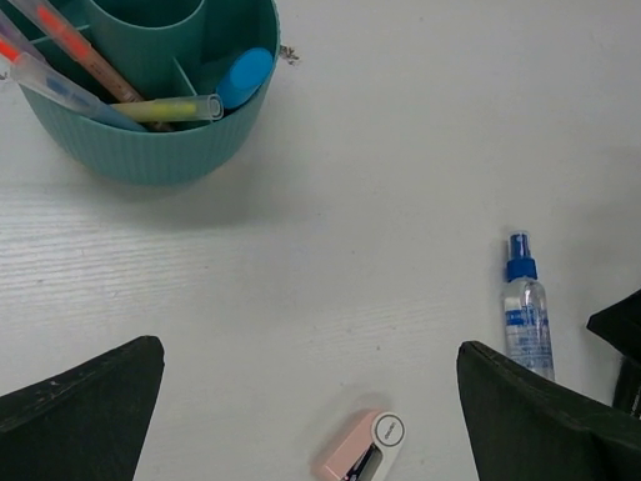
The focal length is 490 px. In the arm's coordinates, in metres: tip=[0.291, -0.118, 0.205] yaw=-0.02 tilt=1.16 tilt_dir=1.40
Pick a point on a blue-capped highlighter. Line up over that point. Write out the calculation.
Blue-capped highlighter: at (248, 73)
Spot straight below the gripper: (224, 386)
Offset right in the image ≈ -0.014 m (as if seen from straight overhead; perspective puts the point's pixel right of the landing spot)
Offset up in the image ≈ 0.138 m
Image right, in the arm's axes = (cos(yaw), sin(yaw)) = (cos(-0.02), sin(-0.02)) = (1.000, -0.020)
Image up, in the arm's axes = (-sin(yaw), cos(yaw)) = (0.020, 1.000)
Move = offset right * image right + offset up * image up = -0.014 * (1.000, -0.020) + 0.138 * (0.020, 1.000) = (-0.011, 0.138) m
Goal = tip + move = (0.291, -0.118) + (-0.011, 0.138) = (0.280, 0.020) m
Distance to move = sqrt((-0.011)^2 + 0.138^2) = 0.138 m
Lined up before the move (within 0.02 m)? 0.138 >= 0.02, so no
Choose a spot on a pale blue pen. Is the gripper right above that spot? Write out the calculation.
Pale blue pen: at (31, 73)
Spot straight below the gripper: (224, 386)
Offset right in the image ≈ -0.109 m
Offset up in the image ≈ 0.130 m
Image right, in the arm's axes = (cos(yaw), sin(yaw)) = (cos(-0.02), sin(-0.02)) = (1.000, -0.020)
Image up, in the arm's axes = (-sin(yaw), cos(yaw)) = (0.020, 1.000)
Move = offset right * image right + offset up * image up = -0.109 * (1.000, -0.020) + 0.130 * (0.020, 1.000) = (-0.106, 0.132) m
Goal = tip + move = (0.291, -0.118) + (-0.106, 0.132) = (0.185, 0.014) m
Distance to move = sqrt((-0.106)^2 + 0.132^2) = 0.169 m
Lined up (within 0.02 m)? 0.169 >= 0.02, so no
